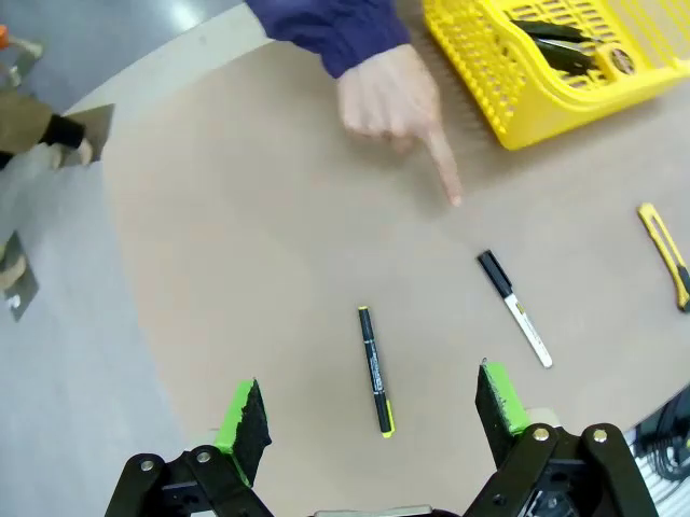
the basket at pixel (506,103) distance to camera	301mm.
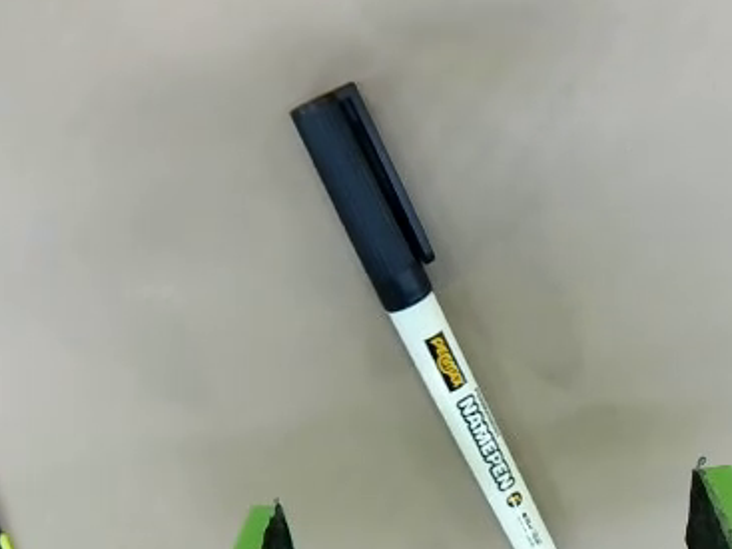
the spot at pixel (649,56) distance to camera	153mm.
